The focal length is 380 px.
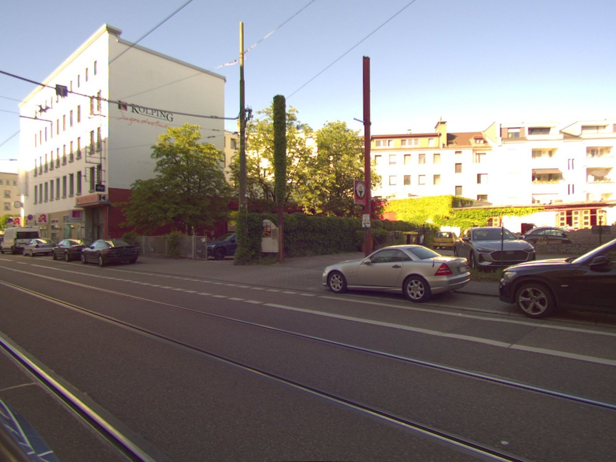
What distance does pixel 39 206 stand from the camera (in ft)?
147

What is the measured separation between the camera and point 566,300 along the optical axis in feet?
21.8

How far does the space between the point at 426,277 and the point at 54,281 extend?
12619 mm

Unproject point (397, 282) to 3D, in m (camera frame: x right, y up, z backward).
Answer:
(2.16, -1.20, -9.20)

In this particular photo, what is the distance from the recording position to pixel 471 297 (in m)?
9.32

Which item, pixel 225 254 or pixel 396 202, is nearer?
pixel 225 254

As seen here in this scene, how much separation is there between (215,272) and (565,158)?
2106 inches

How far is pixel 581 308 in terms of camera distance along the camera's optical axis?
6.57 m

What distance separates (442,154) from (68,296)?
176 ft

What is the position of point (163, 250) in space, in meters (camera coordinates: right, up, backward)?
(-9.36, -1.22, -25.18)

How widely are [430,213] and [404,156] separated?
19.8 meters

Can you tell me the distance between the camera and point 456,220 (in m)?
37.6

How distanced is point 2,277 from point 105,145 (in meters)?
18.6

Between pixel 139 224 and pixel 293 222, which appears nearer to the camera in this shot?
pixel 293 222

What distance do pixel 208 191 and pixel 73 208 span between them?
48.2 feet

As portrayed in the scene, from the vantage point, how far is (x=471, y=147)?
5538cm

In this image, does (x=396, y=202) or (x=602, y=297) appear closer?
(x=602, y=297)

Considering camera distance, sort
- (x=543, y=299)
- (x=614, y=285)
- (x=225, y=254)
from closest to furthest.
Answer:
(x=614, y=285) → (x=543, y=299) → (x=225, y=254)

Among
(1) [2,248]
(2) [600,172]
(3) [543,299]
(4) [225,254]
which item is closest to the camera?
(3) [543,299]

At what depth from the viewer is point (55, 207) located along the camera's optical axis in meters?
40.7

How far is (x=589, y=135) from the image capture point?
167 feet

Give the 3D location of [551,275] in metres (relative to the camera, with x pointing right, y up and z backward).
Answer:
(4.46, -0.80, -6.92)

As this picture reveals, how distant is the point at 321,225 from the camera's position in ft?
73.4
